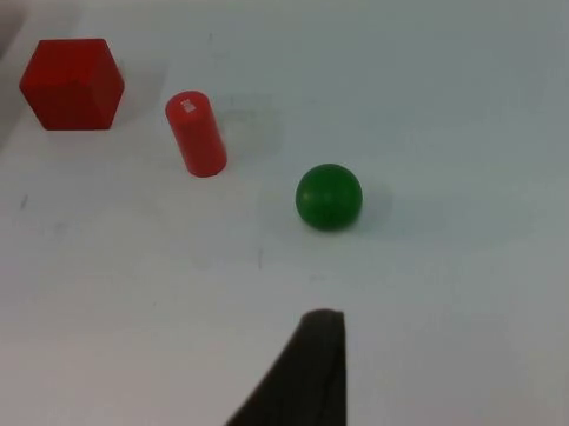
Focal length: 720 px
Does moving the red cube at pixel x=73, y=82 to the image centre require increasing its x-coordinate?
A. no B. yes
B
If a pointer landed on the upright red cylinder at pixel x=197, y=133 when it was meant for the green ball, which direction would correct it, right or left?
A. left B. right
B
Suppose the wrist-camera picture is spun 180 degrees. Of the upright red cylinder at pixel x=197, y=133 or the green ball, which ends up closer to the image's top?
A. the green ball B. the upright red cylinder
A
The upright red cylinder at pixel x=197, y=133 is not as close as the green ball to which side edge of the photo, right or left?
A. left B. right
B
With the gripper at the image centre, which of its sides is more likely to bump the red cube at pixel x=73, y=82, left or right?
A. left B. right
A
